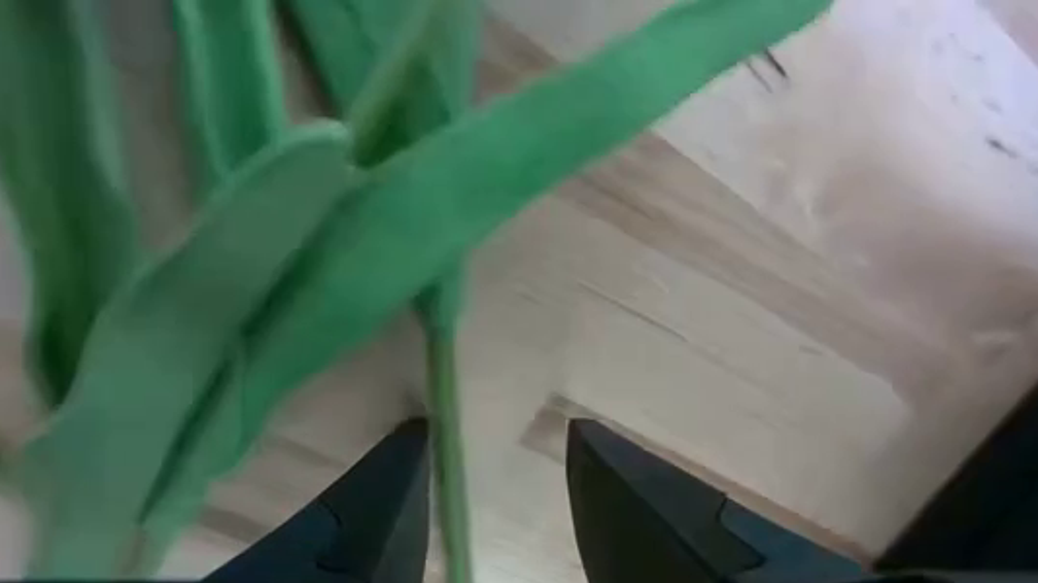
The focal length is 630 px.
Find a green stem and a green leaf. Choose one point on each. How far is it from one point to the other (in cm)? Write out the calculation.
Green stem: at (442, 333), depth: about 10.5 cm
Green leaf: at (166, 337), depth: about 9.4 cm
Difference in the image plane: about 4.1 cm
Depth difference = 10.5 - 9.4 = 1.1 cm
Distance = sqrt(difference in the image plane^2 + depth difference^2) = sqrt(4.1^2 + 1.1^2) = 4.2 cm
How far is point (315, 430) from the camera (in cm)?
11.2
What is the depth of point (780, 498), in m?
0.134
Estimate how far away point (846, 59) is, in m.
0.101
